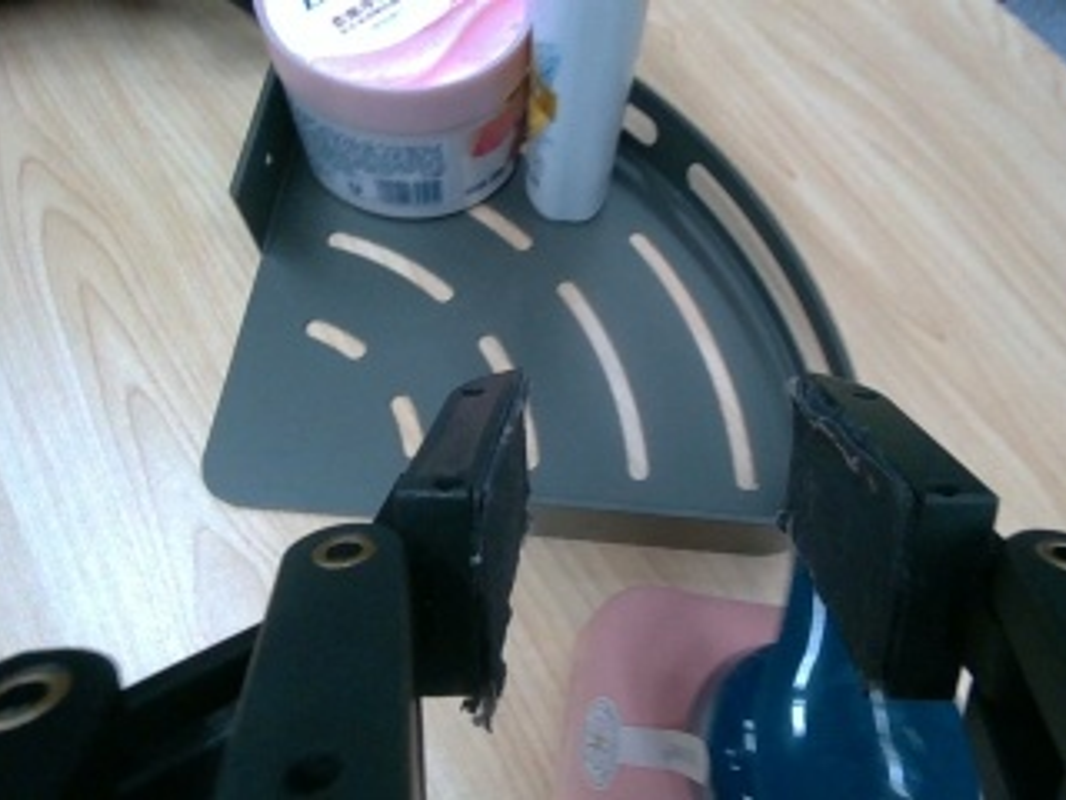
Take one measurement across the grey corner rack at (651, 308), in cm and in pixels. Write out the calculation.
Physical size ≈ 21.7 cm
Opposite edges: (259, 277), (836, 334)
Size in pixels = √((836 − 259)² + (334 − 277)²) = 580 px
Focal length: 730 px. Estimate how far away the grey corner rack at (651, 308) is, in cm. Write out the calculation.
Depth = focal length × physical size ÷ size in pixels = 730 × 21.7 ÷ 580 = 27.3 cm
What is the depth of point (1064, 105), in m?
0.38
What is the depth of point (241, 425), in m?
0.25
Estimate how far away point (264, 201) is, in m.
0.28
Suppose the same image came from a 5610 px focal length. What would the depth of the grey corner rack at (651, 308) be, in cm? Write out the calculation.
Depth = focal length × physical size ÷ size in pixels = 5610 × 21.7 ÷ 580 = 209.9 cm
